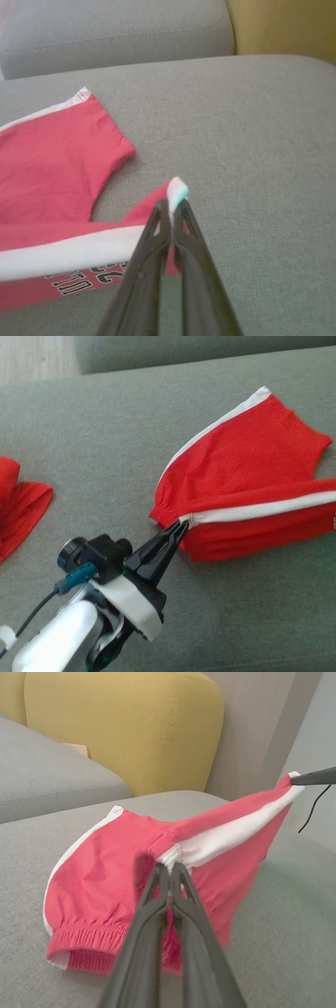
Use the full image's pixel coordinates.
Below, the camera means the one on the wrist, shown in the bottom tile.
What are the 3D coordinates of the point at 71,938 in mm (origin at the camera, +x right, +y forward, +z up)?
(-69, 158, -70)

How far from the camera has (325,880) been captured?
0.402 meters

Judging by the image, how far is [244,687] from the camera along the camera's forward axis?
0.782m

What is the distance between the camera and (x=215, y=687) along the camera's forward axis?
0.749 meters

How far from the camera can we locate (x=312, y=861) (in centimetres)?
44.4

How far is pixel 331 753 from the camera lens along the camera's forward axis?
0.857 metres

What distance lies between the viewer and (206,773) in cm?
88.8

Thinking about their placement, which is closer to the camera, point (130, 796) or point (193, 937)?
point (193, 937)

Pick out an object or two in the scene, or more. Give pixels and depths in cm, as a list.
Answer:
- elastic waistband (89,943): 15.6 cm

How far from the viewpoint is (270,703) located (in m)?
0.740

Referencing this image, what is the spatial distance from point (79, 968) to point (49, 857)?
154mm

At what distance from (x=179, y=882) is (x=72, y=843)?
0.865 feet

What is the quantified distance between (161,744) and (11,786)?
0.416m

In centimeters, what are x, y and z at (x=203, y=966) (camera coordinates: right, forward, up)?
(1.0, 6.1, -3.5)

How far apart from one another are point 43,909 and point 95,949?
0.074m

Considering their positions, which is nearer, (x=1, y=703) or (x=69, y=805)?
(x=69, y=805)

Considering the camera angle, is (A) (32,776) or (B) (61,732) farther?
(B) (61,732)

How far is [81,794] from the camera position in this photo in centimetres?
62.2
